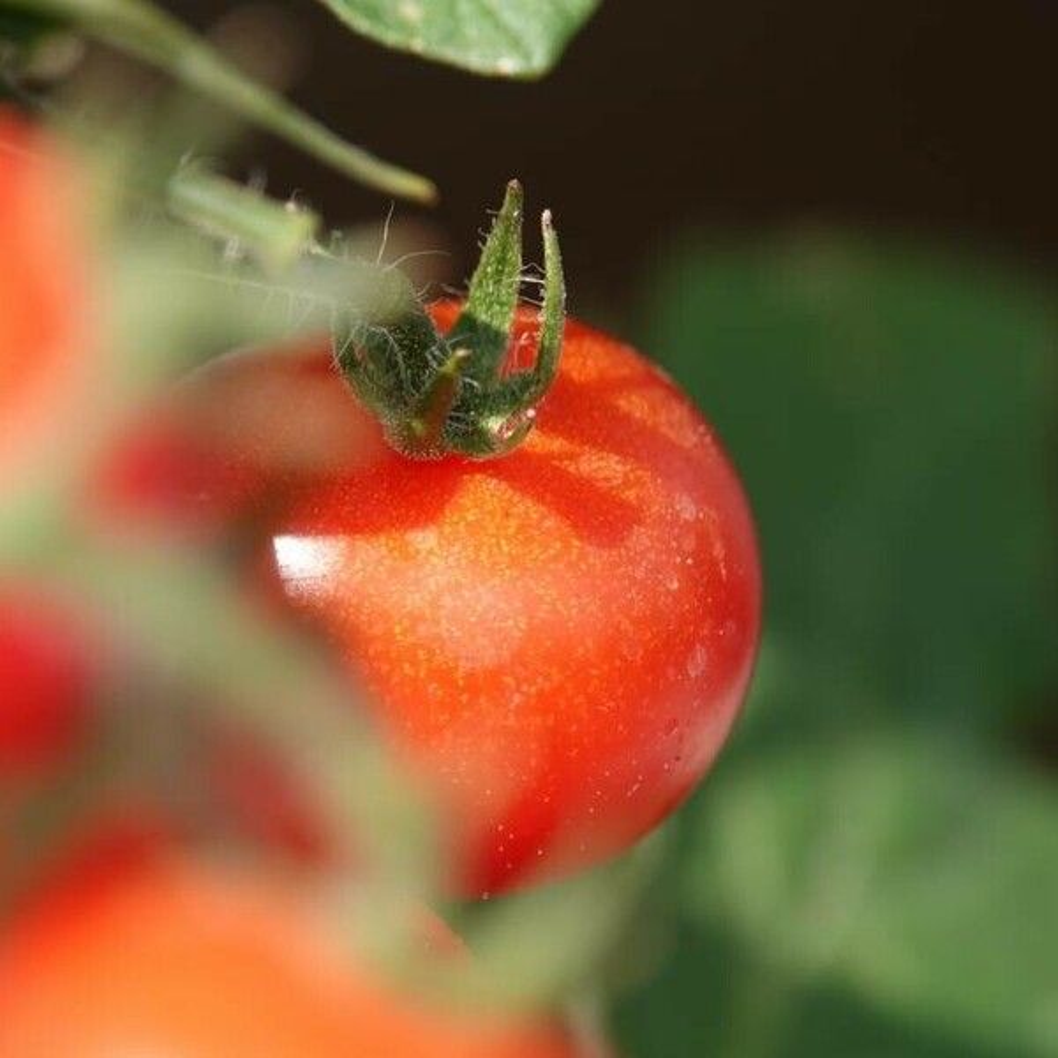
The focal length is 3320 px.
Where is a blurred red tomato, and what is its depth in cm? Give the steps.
Position in the image: (498, 584)
Endpoints: (186, 388), (725, 732)
Apparent size = sqrt((725 - 186)^2 + (732 - 388)^2) = 639 px
Actual size ≈ 3.2 cm
Distance from the camera = focal length * actual size / apparent size = 3320 * 3.2 / 639 = 16.6 cm
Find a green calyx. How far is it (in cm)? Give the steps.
Position in the image: (459, 360)
Endpoints: (385, 427), (558, 251)
Apparent size = sqrt((558 - 385)^2 + (427 - 251)^2) = 247 px
Actual size ≈ 1.2 cm
Distance from the camera = focal length * actual size / apparent size = 3320 * 1.2 / 247 = 16.1 cm
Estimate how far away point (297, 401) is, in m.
0.166
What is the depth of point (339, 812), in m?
0.132
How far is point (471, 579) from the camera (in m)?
0.164
